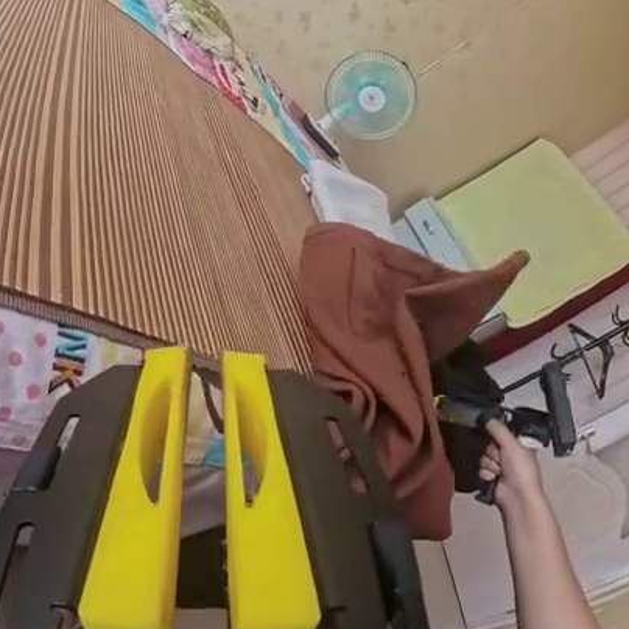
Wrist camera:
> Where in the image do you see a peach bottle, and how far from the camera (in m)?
This image doesn't seem to have a peach bottle in it.
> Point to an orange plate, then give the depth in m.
The camera can't see the orange plate from here.
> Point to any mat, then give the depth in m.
(50,130), 0.40 metres
